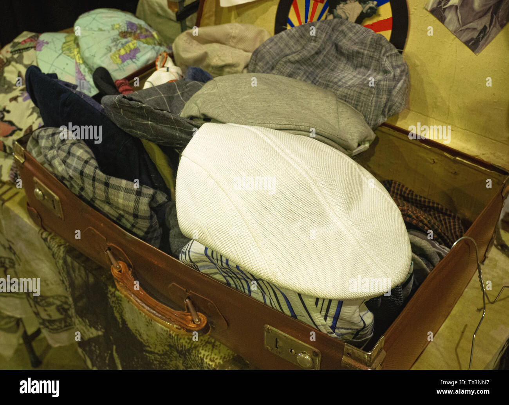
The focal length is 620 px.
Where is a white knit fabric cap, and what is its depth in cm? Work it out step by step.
Location: (291, 212)
Opposite edges: (181, 159), (407, 267)
Size in pixels = sqrt((407 - 181)^2 + (267 - 159)^2) = 250 px
True size: about 25.3 cm
Distance from the camera = focal length * true size / size in pixels = 620 * 25.3 / 250 = 62.7 cm
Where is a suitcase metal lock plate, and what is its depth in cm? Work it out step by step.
Location: (291, 349)
Opposite edges: (264, 332), (319, 364)
Size in pixels = sqrt((319 - 264)^2 + (364 - 332)^2) = 64 px
True size: about 7.0 cm
Distance from the camera = focal length * true size / size in pixels = 620 * 7.0 / 64 = 67.8 cm
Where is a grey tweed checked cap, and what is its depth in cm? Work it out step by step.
Location: (340, 65)
Opposite edges: (266, 41), (407, 87)
Size in pixels = sqrt((407 - 266)^2 + (87 - 41)^2) = 148 px
True size: about 21.2 cm
Distance from the camera = focal length * true size / size in pixels = 620 * 21.2 / 148 = 88.8 cm
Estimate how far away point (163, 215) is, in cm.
77.8
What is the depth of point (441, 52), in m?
0.856
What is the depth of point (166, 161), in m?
0.799
